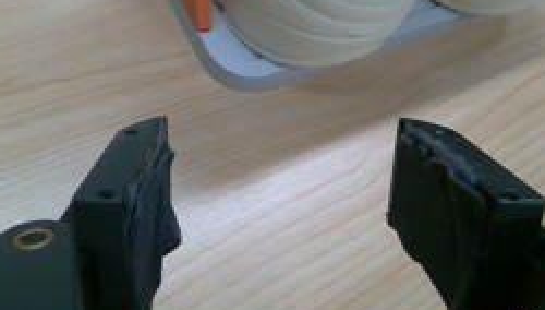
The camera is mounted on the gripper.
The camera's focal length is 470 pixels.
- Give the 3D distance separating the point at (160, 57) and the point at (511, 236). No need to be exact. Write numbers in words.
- Eighteen centimetres
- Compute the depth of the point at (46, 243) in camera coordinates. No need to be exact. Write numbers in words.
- Seven centimetres
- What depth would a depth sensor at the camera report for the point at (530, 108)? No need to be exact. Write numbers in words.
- Twenty-eight centimetres
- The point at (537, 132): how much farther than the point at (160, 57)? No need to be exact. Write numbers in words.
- Six centimetres
